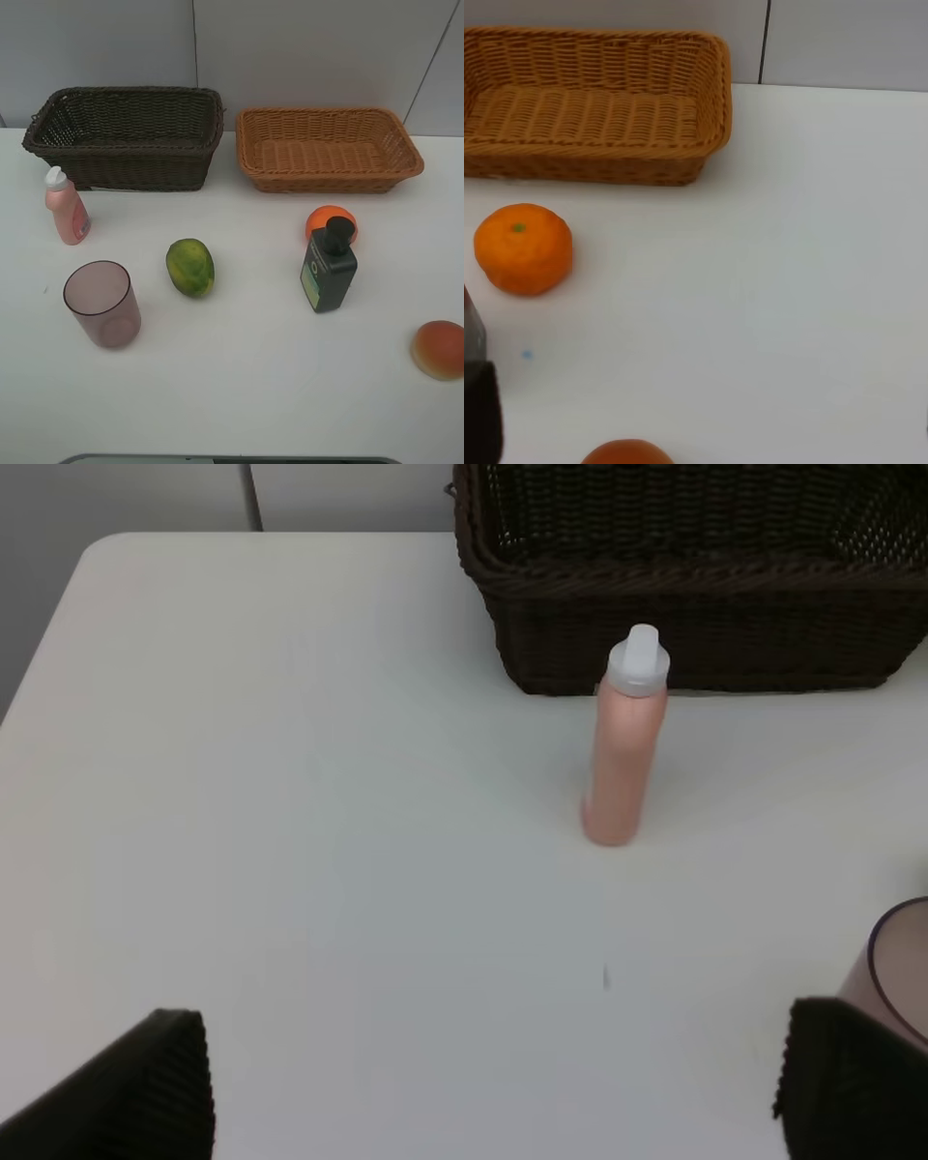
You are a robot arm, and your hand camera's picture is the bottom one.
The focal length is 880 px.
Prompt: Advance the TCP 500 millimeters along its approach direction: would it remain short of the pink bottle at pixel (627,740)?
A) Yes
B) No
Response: B

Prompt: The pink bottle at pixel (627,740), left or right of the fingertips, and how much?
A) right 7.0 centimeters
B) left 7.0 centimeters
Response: A

